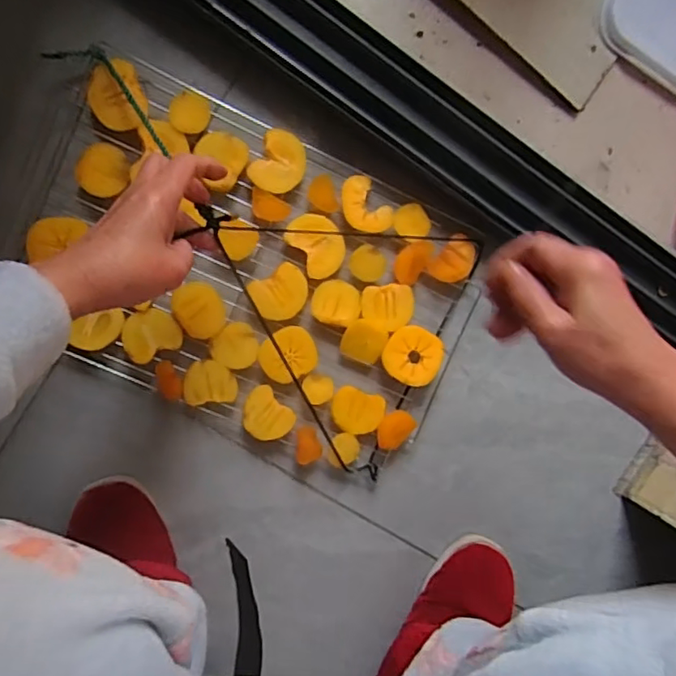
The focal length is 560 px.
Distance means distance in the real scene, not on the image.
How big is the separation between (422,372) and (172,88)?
37.6cm

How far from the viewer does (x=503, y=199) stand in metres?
0.575

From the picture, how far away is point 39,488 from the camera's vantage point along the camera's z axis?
1.912ft

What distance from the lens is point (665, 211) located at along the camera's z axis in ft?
2.104

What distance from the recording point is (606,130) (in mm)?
626

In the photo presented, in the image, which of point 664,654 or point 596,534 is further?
point 596,534

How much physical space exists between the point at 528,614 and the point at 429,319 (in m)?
0.312

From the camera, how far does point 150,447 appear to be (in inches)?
23.04

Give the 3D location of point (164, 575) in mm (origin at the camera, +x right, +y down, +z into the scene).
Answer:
(-162, 221, 526)

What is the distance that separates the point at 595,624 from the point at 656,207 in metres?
0.494

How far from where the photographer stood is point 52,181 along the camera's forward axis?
0.546 m

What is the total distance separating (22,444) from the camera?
575 millimetres

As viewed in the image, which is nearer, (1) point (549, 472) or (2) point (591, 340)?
(2) point (591, 340)

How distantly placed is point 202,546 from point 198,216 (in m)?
0.360

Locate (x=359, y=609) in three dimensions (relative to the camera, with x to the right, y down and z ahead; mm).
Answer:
(25, 312, 648)

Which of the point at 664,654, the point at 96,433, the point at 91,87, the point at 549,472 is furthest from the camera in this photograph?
the point at 549,472

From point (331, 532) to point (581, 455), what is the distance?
29.9 cm

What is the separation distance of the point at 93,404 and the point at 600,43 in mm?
657

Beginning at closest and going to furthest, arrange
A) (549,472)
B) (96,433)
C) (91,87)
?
1. (91,87)
2. (96,433)
3. (549,472)

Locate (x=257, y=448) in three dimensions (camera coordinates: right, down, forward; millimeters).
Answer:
(-85, 116, 593)

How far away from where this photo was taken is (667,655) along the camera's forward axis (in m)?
0.292

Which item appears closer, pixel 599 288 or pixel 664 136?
pixel 599 288

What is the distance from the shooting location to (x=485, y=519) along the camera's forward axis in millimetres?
647
